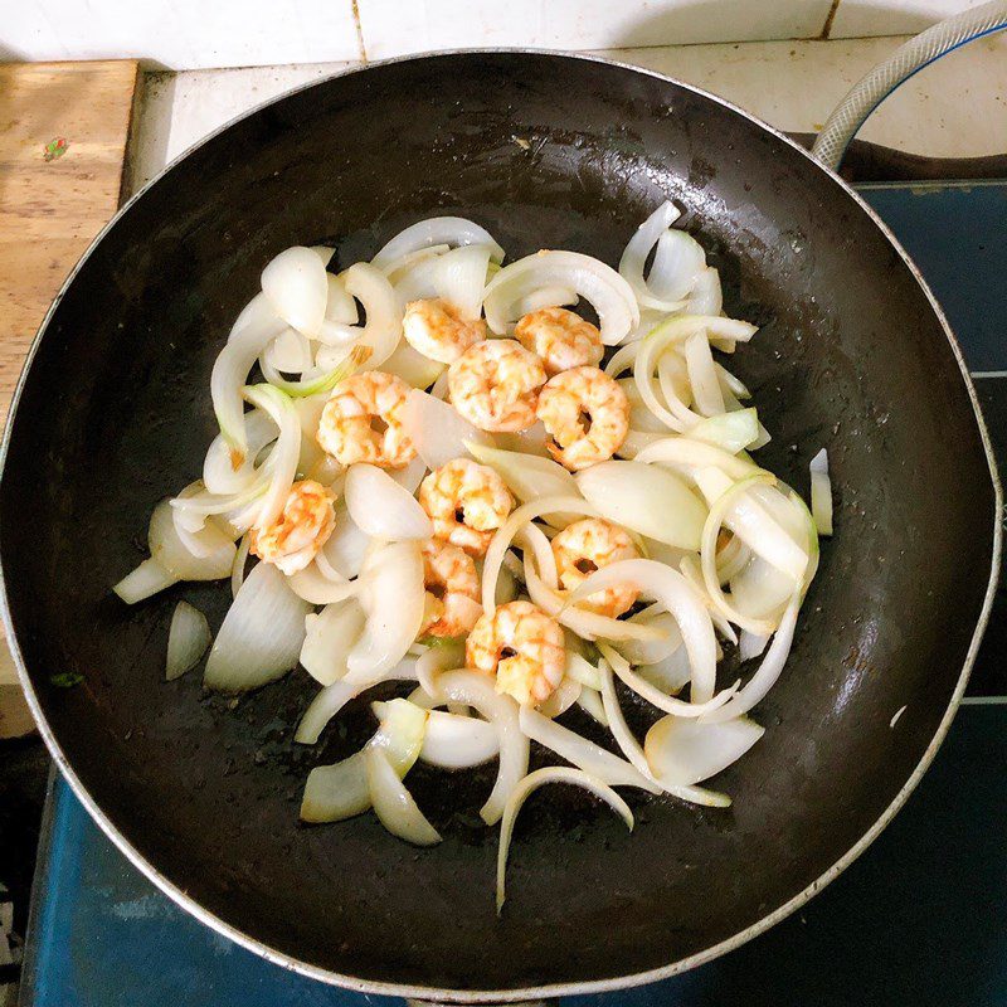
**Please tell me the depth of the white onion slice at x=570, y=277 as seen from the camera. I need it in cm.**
I'd estimate 42.9 cm.

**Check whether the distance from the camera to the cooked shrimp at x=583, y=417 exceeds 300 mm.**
Yes

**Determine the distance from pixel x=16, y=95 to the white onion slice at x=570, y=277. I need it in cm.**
About 23.9 cm, straight-line.

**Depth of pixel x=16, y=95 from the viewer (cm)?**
Looks like 50.0 cm.

